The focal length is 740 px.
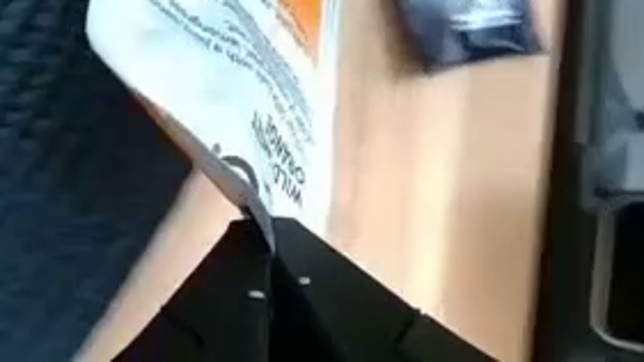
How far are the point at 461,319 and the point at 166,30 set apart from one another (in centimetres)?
13.3

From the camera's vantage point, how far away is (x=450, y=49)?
0.659 ft

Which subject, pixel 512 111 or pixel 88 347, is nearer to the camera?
pixel 88 347

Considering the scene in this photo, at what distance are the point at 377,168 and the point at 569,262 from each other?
0.267 ft

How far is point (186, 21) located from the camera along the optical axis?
108 millimetres

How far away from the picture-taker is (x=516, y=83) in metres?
0.236

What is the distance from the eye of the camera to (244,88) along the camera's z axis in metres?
0.114

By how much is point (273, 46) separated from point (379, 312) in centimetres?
6.1

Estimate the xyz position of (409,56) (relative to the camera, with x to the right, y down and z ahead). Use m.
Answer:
(0.021, -0.032, 0.197)

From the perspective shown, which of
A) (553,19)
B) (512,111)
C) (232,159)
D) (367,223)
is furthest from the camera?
(553,19)

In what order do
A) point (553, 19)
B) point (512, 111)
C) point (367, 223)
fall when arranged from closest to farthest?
1. point (367, 223)
2. point (512, 111)
3. point (553, 19)

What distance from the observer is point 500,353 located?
22.4 cm

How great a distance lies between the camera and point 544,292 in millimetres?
238

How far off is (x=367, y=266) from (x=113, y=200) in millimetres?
73

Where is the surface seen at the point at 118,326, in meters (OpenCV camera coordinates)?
(-0.036, 0.026, 0.128)

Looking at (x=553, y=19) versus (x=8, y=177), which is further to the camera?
(x=553, y=19)

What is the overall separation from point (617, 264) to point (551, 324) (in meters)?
0.025

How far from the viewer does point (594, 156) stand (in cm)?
25.3

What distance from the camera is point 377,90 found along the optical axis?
18.6 centimetres

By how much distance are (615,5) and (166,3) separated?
8.30 inches

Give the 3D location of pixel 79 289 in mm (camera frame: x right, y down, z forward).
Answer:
(-41, 19, 122)

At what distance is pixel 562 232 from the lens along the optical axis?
240mm
